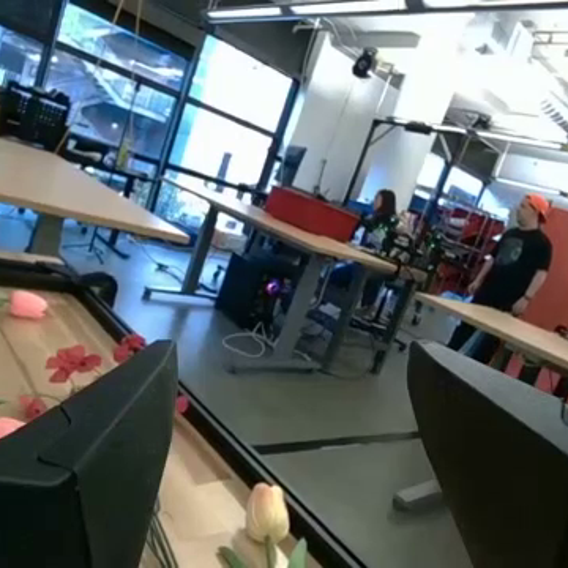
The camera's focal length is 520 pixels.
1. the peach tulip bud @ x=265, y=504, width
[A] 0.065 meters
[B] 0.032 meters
[B]
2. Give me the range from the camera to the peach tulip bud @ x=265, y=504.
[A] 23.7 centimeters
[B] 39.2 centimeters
[B]
